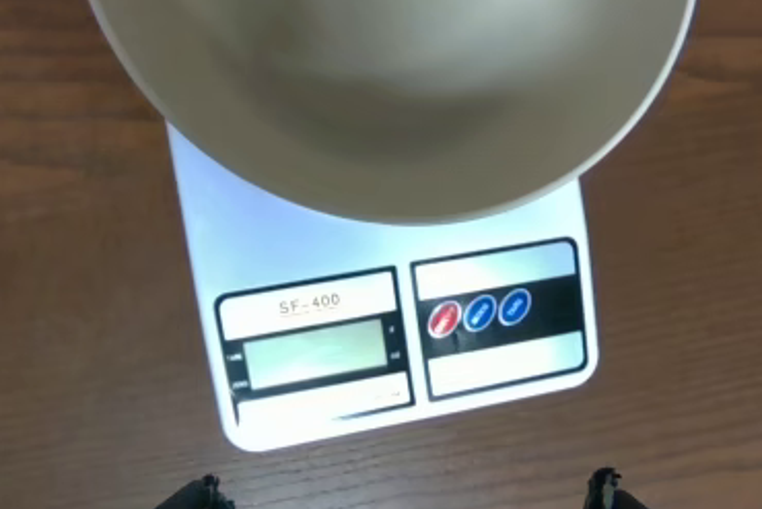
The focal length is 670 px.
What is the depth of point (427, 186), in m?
0.201
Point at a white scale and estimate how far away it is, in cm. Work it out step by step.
Pixel: (382, 326)
Opposite edges: (198, 293), (583, 224)
Size in the image = sqrt((583 - 198)^2 + (293 - 224)^2) = 391 px
Actual size: about 15.0 cm
Distance from the camera = focal length * actual size / size in the image = 670 * 15.0 / 391 = 25.7 cm
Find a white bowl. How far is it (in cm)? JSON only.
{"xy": [404, 62], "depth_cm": 23.7}
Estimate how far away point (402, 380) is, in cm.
26.1
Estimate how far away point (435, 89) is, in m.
0.238
